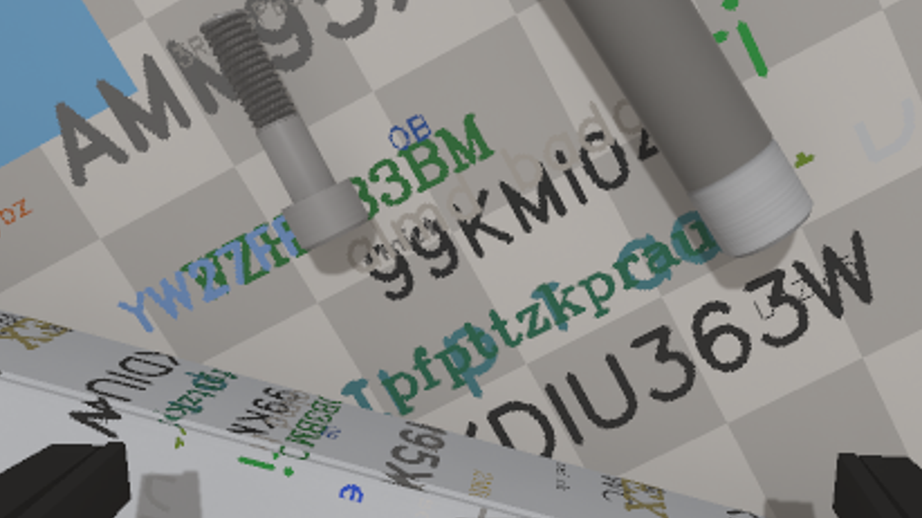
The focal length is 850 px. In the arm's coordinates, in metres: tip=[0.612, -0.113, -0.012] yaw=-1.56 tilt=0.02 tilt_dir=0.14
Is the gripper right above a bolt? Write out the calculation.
Bolt: pixel (283, 135)
Going straight down, the gripper lands at: (507, 366)
Offset right in the picture ≈ -0.036 m
Offset up in the picture ≈ 0.042 m
Picture right, in the arm's axes = (cos(yaw), sin(yaw)) = (cos(-1.56), sin(-1.56)) = (0.011, -1.000)
Picture up, in the arm's axes = (-sin(yaw), cos(yaw)) = (1.000, 0.011)
Move = offset right × picture right + offset up × picture up = -0.036 × (0.011, -1.000) + 0.042 × (1.000, 0.011) = (0.042, 0.036) m
Goal = tip + move = (0.612, -0.113) + (0.042, 0.036) = (0.654, -0.077) m
Distance to move = √(0.042² + 0.036²) = 0.055 m
Lined up (within 0.02 m)? 0.055 ≥ 0.02, so no
